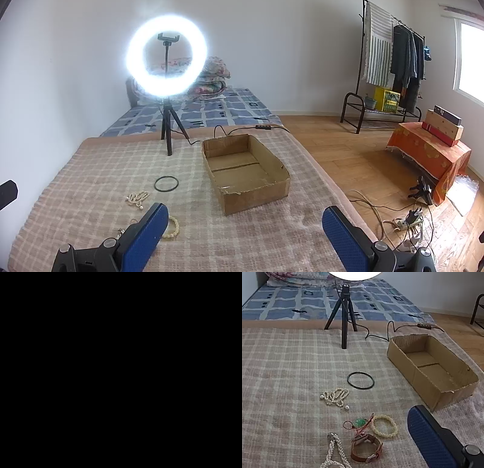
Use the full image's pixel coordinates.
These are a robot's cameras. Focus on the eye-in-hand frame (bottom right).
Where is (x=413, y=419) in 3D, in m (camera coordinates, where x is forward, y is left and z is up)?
(0.111, -0.029, -0.028)

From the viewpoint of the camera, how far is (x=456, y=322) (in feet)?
6.603

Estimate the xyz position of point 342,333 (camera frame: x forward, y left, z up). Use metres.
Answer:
(0.665, 0.068, 0.119)

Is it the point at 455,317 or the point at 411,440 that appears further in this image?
the point at 455,317

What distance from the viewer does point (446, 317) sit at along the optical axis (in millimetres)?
2090

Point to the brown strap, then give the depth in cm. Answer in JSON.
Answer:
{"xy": [366, 448], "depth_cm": 37.6}

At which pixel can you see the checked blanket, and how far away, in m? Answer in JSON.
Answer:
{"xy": [260, 389], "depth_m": 0.438}

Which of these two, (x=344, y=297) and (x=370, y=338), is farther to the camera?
(x=370, y=338)

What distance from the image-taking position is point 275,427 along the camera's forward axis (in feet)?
1.217

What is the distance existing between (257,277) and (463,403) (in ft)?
4.438

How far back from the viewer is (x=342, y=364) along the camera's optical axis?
0.575m

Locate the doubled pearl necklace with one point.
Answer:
(335, 466)

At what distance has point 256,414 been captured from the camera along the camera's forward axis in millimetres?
383

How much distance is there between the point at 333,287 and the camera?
4.253 feet

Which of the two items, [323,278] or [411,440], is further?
[323,278]

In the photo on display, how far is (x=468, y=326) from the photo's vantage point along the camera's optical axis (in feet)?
6.460

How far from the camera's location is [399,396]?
49.9cm

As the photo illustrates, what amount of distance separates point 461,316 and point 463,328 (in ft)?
1.428

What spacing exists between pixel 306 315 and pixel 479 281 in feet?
7.117

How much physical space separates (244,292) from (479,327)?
2.258 metres
